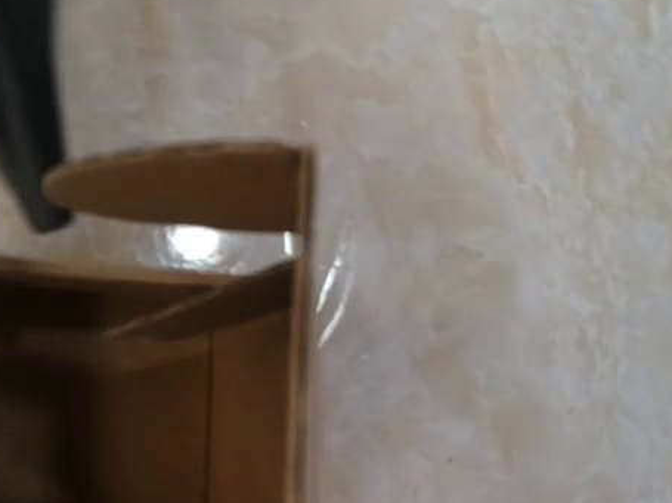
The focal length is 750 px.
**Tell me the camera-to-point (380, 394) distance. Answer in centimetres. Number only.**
29.3

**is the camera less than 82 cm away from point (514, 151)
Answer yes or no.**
Yes.

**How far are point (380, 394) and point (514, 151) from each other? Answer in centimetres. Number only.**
12.4

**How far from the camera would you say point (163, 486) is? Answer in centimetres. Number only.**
26.0

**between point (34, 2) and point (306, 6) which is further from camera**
point (306, 6)

